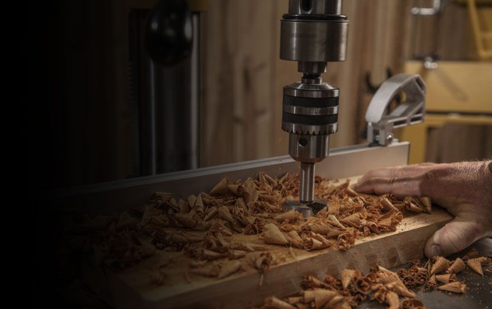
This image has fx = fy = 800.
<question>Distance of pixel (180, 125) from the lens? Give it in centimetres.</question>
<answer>Roughly 104.1 centimetres.</answer>
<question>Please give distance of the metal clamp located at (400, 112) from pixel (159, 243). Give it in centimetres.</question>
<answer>I get 46.4 centimetres.</answer>
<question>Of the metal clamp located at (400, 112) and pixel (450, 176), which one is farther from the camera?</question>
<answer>The metal clamp located at (400, 112) is the more distant one.</answer>
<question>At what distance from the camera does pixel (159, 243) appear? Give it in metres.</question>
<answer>Maybe 0.827 metres.</answer>
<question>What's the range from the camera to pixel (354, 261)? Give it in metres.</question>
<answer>The depth is 0.849 metres.</answer>
